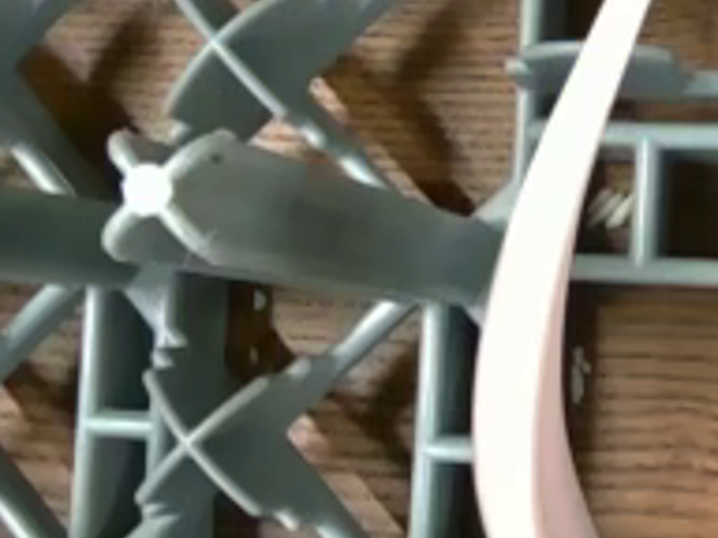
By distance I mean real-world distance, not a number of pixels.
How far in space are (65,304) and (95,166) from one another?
26 millimetres

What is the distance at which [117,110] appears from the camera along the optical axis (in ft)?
0.681

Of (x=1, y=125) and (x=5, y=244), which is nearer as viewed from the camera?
(x=5, y=244)

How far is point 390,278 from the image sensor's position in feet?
0.454

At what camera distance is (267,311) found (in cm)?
19.5

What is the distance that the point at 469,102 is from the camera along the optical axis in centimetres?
18.8

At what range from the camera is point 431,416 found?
169 mm

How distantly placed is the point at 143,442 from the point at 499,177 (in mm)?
67

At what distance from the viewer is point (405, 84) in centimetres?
19.2

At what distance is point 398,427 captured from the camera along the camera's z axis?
0.188m

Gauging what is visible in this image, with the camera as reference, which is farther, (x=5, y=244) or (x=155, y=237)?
(x=5, y=244)

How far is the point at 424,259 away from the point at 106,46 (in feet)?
0.287

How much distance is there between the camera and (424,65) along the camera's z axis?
19.1 cm

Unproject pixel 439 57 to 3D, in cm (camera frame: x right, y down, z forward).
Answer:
(1.3, -3.3, 19.0)

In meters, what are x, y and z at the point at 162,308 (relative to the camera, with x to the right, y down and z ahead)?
(-0.027, 0.006, 0.185)

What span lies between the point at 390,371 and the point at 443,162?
0.033m

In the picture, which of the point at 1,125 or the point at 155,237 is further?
the point at 1,125
